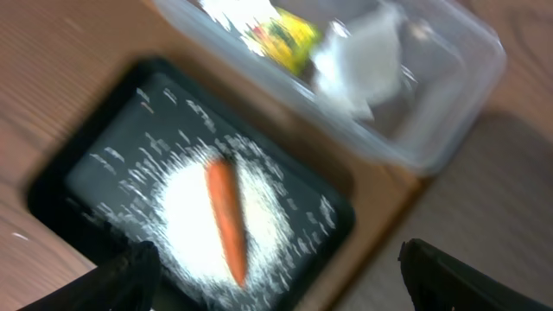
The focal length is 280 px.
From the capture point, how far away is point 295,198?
300mm

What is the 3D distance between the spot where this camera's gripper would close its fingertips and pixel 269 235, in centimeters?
20.7

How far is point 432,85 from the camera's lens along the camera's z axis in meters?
0.320

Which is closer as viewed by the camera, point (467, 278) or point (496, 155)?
point (467, 278)

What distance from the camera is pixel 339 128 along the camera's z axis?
12.17 inches

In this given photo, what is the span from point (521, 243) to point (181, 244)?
14.69 inches

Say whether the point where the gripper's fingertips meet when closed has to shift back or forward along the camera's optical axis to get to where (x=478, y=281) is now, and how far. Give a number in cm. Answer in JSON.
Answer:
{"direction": "back", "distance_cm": 3.0}

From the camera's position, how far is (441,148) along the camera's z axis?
0.703 feet

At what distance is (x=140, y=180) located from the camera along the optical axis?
0.292 m

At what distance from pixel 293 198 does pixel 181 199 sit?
11.7 cm

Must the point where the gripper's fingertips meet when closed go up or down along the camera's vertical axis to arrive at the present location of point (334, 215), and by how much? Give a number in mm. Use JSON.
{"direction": "down", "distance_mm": 30}

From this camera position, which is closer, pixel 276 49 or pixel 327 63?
pixel 327 63

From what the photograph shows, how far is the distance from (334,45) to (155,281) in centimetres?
22.9

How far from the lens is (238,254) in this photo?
279 millimetres

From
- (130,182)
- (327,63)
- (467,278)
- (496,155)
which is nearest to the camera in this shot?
(467,278)

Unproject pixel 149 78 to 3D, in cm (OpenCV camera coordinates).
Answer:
(-13.8, -8.4, 30.0)

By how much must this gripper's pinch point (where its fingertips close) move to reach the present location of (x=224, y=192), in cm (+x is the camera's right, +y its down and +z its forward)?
(-5.1, 0.1, 17.6)

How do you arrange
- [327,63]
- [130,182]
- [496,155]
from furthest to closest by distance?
[496,155] → [130,182] → [327,63]

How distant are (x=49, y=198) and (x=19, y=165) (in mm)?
50

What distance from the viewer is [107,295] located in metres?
0.068

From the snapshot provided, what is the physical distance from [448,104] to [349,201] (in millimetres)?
134

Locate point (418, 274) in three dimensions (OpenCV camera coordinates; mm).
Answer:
(43, 37, 86)

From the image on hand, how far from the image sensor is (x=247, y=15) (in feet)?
1.014

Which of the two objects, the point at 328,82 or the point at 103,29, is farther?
the point at 103,29

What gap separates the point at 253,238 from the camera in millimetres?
294

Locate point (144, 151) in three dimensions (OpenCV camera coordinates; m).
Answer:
(-0.141, -0.005, 0.295)

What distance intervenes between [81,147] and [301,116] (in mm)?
234
